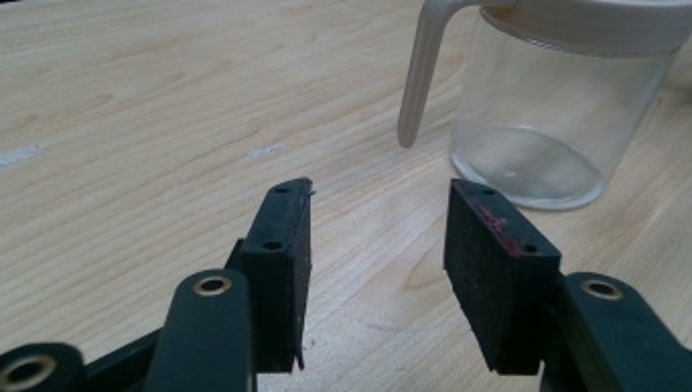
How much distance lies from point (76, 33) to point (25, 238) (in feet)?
0.778

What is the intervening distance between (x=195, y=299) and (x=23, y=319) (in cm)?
12.2

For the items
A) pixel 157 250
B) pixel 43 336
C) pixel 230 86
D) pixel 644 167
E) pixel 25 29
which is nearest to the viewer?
pixel 43 336

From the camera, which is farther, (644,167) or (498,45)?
(644,167)

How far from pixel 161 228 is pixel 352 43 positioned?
0.752ft

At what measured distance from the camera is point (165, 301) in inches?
6.10

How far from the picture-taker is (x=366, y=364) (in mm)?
141

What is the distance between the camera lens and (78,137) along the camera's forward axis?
23.2 cm

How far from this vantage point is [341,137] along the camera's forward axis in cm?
24.4

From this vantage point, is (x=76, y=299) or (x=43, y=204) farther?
(x=43, y=204)

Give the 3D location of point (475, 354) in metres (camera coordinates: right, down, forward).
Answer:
(0.042, 0.052, 0.145)

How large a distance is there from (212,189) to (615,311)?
0.572ft

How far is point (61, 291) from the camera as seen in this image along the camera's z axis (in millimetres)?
156

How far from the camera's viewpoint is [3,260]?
0.165m

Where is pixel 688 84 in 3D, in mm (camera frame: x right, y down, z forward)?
(248, -81, 320)

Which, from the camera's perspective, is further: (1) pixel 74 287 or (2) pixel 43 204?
(2) pixel 43 204

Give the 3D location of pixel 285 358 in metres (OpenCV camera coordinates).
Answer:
(-0.011, 0.029, 0.078)

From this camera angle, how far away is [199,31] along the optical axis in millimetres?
355

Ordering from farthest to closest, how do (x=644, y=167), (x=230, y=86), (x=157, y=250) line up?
1. (x=230, y=86)
2. (x=644, y=167)
3. (x=157, y=250)

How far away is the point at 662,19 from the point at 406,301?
128 mm

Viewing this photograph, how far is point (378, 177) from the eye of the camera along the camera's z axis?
8.54 inches

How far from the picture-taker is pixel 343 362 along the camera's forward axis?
0.462 ft

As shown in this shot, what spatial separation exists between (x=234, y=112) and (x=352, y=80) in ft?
0.282
